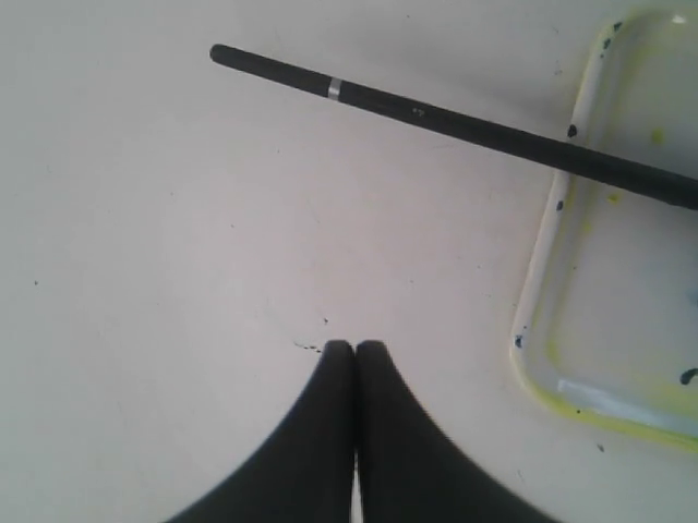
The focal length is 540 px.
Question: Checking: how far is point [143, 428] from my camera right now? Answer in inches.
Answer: about 11.1 inches

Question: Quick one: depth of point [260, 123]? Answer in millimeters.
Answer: about 268 millimeters

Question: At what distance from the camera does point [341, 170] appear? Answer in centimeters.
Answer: about 26.6 centimeters

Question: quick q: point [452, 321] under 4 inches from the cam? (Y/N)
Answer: N

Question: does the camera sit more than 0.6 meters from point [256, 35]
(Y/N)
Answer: N

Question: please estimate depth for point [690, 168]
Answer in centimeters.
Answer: about 25.2 centimeters

